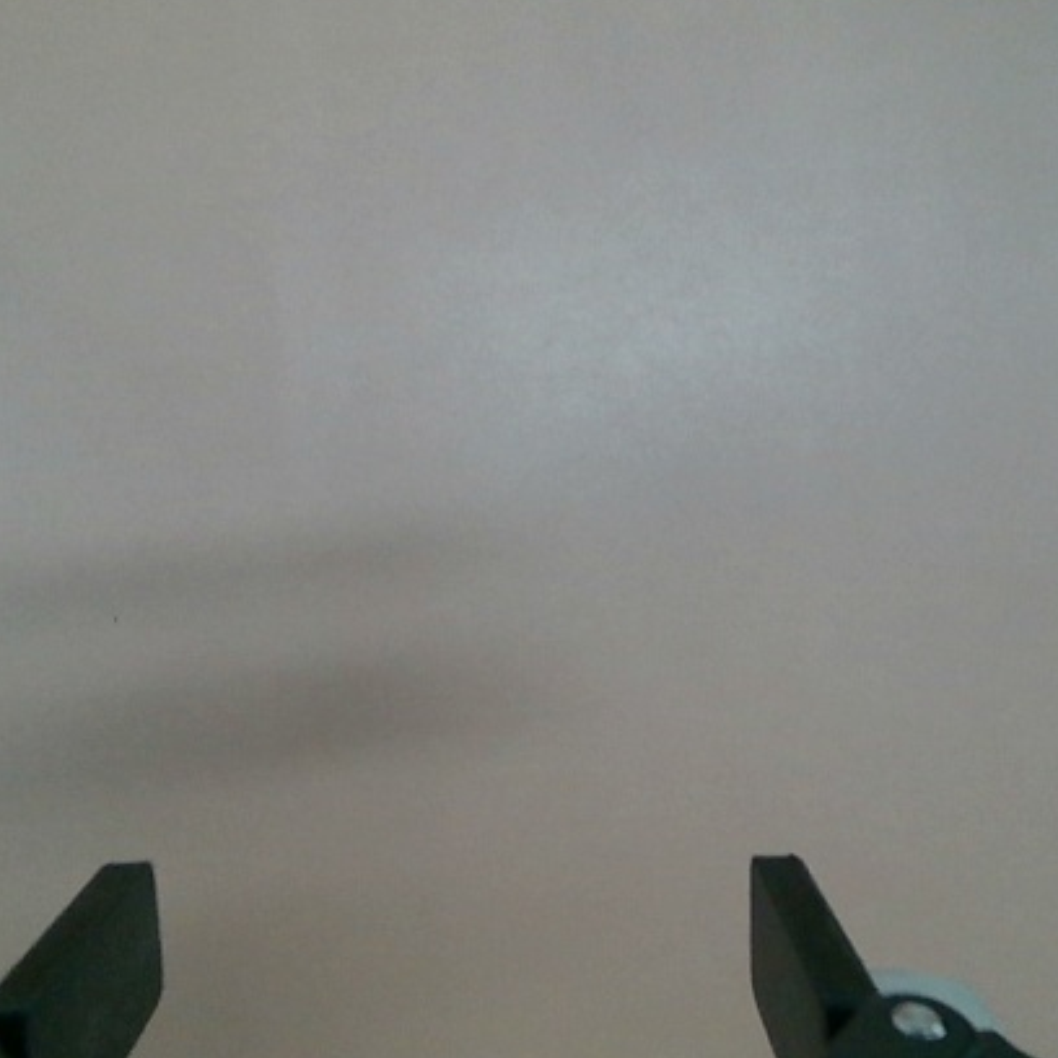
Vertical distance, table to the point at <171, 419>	0.0 in
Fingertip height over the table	16.9 in
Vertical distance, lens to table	23.1 in
